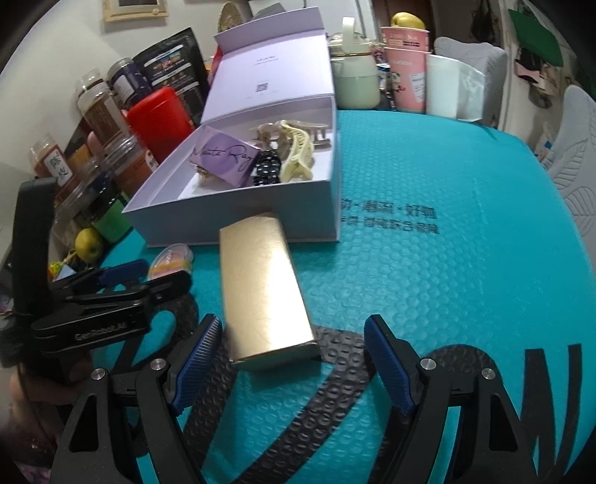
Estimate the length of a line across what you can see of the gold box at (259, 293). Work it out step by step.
Actual size ≈ 4.4 cm
Opposite edges: (223, 304), (297, 282)
Size in pixels = √((297 - 223)² + (304 - 282)²) = 77 px
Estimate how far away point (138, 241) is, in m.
0.259
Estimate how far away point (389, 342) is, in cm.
8.0
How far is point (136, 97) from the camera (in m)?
0.269
